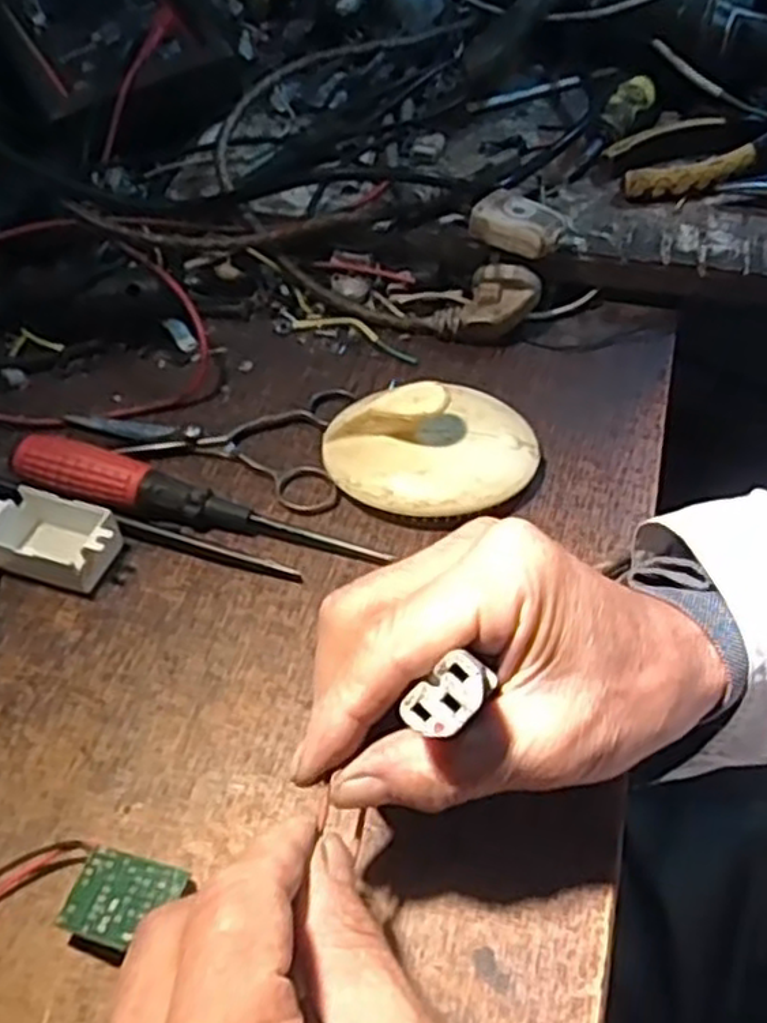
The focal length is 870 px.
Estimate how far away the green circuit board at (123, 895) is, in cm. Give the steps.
Edges: (145, 858), (101, 948)
True size across the line of sight ≈ 3.0 cm
Size in pixels = √((145 - 101)² + (948 - 858)²) = 100 px
Distance = focal length × true size / size in pixels = 870 × 3.0 / 100 = 26.1 cm
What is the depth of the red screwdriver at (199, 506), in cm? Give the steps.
Edges: (13, 451), (385, 564)
True size across the line of sight ≈ 15.9 cm
Size in pixels = √((385 - 13)² + (564 - 451)²) = 389 px
Distance = focal length × true size / size in pixels = 870 × 15.9 / 389 = 35.6 cm
